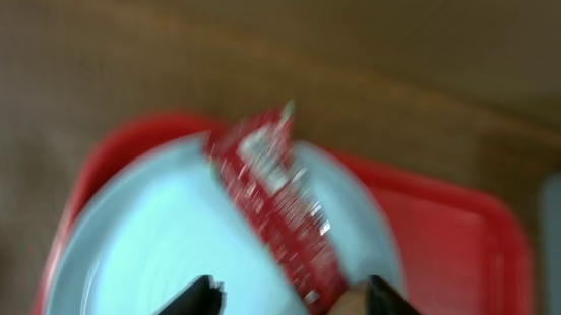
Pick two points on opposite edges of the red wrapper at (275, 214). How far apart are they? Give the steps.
Physical size ~ 10.6 cm
Edges: (245, 122), (303, 301)
Size in the image = sqrt((303 - 245)**2 + (301 - 122)**2) = 188 px
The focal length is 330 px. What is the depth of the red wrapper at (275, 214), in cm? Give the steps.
Depth = focal length * physical size / size in the image = 330 * 10.6 / 188 = 18.6 cm
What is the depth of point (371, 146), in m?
0.227
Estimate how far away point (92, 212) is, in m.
0.154
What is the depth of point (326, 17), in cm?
21.5
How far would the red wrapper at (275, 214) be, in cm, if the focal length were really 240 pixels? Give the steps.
Depth = focal length * physical size / size in the image = 240 * 10.6 / 188 = 13.5 cm
